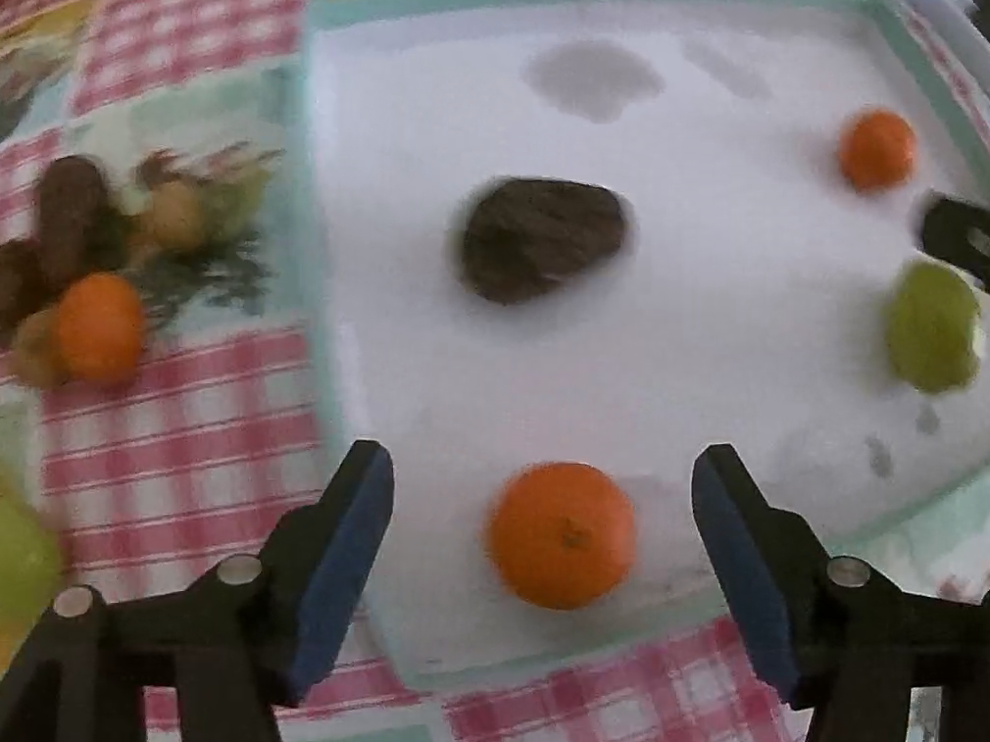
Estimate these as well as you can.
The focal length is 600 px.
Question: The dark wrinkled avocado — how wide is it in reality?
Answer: 0.036 metres

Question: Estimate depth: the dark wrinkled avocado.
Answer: 0.166 metres

